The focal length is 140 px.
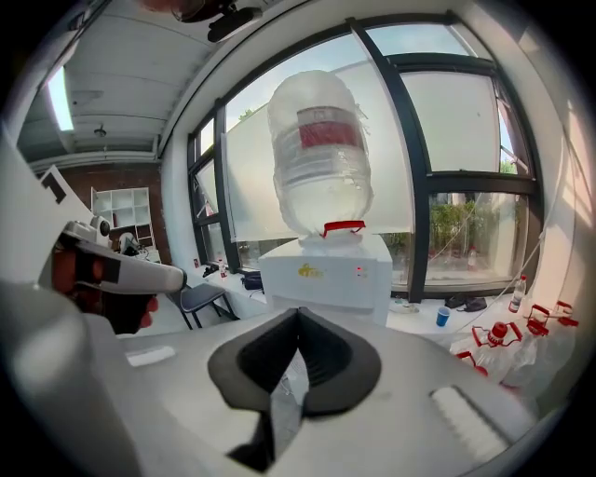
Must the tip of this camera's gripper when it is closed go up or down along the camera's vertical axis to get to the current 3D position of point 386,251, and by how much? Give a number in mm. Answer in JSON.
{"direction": "up", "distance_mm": 28}

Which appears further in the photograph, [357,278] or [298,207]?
[298,207]

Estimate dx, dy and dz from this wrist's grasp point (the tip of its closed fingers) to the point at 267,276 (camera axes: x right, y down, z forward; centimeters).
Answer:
(-6.4, 3.8, 22.3)

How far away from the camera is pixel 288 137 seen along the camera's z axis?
279mm

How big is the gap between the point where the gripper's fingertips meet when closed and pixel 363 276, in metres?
0.172

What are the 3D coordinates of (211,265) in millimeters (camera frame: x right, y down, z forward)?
(-1104, 357, 1642)

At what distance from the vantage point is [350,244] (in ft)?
0.986

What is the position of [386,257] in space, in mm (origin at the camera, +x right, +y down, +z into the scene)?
(154, 33, 219)

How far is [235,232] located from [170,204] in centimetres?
138.7

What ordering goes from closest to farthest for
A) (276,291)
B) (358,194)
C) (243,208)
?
(358,194), (276,291), (243,208)

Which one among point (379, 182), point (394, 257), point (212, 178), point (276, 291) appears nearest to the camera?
point (276, 291)

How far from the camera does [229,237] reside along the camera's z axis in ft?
4.773

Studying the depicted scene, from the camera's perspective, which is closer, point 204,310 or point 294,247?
point 294,247

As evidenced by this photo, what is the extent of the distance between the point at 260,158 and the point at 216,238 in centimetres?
123.2

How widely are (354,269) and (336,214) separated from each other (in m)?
0.123

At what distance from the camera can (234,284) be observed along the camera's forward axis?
47.29 inches

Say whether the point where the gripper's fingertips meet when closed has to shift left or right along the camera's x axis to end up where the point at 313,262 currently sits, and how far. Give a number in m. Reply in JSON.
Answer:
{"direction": "right", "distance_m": 0.038}

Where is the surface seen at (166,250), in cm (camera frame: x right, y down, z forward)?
(-264.5, 23.8, 223.1)

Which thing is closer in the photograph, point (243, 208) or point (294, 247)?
point (294, 247)

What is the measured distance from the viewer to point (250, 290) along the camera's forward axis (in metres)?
1.079

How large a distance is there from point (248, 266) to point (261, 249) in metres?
0.332

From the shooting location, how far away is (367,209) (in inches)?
12.71

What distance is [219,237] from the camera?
171.0cm

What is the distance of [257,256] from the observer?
4.619 ft

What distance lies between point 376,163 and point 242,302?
1.358m

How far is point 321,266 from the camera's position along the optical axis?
25.8 centimetres

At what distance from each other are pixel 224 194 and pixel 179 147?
1.434 metres
